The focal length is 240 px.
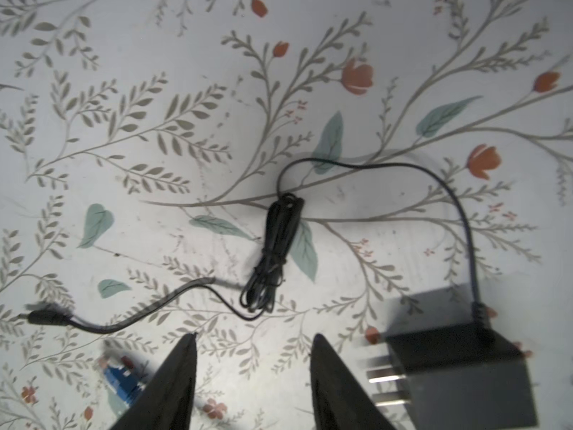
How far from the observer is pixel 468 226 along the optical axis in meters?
0.139

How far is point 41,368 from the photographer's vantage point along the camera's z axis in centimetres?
15.0

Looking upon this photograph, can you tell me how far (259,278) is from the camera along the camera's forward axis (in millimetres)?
128

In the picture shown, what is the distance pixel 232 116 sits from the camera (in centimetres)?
13.2

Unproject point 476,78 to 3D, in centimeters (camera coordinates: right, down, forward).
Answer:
(9.1, -6.3, 13.1)

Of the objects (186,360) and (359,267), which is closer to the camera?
(186,360)

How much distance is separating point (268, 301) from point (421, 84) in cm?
13.1

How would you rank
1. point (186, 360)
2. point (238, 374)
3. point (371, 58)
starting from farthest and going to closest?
1. point (238, 374)
2. point (371, 58)
3. point (186, 360)

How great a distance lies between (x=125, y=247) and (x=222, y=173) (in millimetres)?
77

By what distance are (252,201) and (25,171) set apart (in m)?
0.150

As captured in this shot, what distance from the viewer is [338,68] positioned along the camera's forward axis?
0.130 m

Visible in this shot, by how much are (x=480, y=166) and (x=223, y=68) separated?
14.2cm

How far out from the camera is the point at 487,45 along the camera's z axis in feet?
0.425

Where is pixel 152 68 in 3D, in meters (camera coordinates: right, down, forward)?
(-0.078, -0.079, 0.128)

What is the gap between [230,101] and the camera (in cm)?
13.1

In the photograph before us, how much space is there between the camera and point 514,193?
0.451 feet
